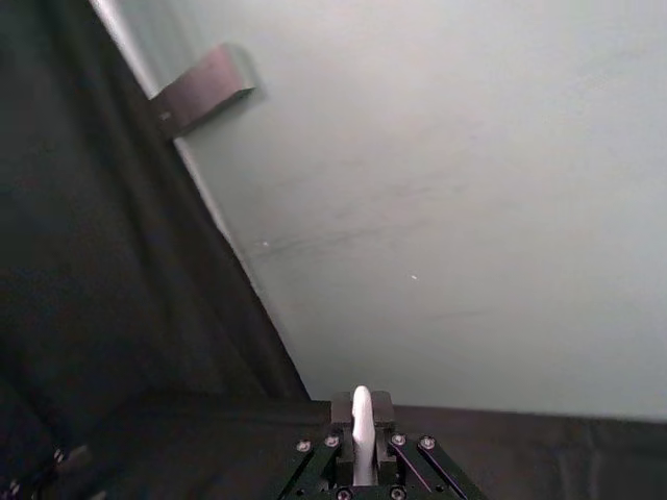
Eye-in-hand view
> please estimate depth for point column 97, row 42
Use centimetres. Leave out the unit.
87
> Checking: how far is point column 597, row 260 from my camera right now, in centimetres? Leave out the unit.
61
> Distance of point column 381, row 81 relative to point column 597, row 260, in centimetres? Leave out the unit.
43
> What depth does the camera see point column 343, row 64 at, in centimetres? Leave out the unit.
68
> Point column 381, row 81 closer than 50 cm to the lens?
No.
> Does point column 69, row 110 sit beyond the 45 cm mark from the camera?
Yes.
